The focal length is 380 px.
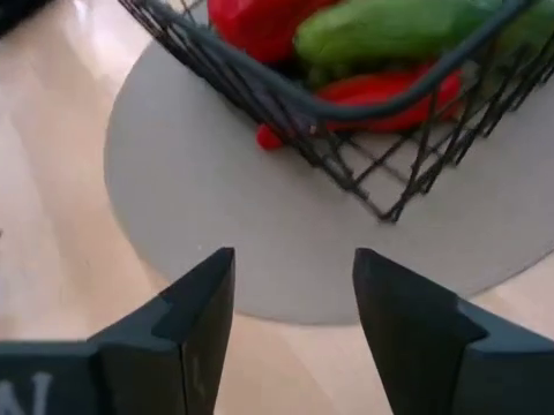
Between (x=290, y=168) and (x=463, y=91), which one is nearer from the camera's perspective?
(x=463, y=91)

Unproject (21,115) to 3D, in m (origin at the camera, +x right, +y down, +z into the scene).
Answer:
(-0.273, -0.098, 0.383)

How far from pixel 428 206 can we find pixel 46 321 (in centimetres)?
25.4

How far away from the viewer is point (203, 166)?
27.3 centimetres

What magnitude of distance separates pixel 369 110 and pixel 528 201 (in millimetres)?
149

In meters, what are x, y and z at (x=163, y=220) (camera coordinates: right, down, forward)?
(-0.080, 0.009, 0.257)

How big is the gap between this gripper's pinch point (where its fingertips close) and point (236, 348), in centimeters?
11.0

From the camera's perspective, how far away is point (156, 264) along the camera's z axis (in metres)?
0.240

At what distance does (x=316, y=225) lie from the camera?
0.225 meters

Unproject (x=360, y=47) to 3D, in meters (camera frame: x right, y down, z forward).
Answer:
(0.049, -0.094, 0.222)

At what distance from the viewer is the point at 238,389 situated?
7.43 inches

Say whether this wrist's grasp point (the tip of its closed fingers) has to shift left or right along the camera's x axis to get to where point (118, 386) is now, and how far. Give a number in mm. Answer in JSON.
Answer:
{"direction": "left", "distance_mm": 24}

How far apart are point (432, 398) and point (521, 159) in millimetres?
193

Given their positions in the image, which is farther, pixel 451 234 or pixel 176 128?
pixel 176 128

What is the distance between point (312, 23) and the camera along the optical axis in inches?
8.84

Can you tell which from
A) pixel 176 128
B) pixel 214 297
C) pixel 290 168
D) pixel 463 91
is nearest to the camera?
pixel 214 297

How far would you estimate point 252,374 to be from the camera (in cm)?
19.0

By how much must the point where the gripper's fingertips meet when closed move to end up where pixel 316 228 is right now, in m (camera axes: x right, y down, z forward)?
(0.018, -0.006, 0.114)

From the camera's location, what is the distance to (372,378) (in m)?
0.175

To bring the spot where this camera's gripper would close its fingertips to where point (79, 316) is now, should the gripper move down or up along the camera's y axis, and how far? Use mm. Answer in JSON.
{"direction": "down", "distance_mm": 53}

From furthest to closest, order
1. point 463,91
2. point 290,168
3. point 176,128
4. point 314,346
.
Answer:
1. point 176,128
2. point 290,168
3. point 463,91
4. point 314,346

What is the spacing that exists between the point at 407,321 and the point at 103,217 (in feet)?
0.839

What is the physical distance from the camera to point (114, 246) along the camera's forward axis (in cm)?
25.8

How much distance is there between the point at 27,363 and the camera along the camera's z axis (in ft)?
0.108

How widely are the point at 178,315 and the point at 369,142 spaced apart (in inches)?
8.03

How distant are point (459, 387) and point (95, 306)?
0.233 m

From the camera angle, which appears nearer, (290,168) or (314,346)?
(314,346)
